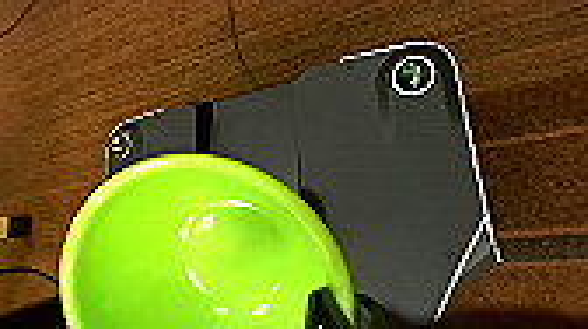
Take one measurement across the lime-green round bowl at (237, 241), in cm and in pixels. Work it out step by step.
Physical size: about 11.9 cm
Opposite edges: (68, 241), (330, 241)
Size in pixels = 330 - 68 = 262 px
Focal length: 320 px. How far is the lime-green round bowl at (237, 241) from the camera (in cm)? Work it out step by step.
Distance from the camera = focal length * physical size / size in pixels = 320 * 11.9 / 262 = 14.5 cm
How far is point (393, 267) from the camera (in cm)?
39.4
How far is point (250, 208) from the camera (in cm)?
16.6
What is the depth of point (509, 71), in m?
0.485
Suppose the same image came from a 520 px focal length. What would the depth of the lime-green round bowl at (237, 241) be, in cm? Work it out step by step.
Distance from the camera = focal length * physical size / size in pixels = 520 * 11.9 / 262 = 23.6 cm
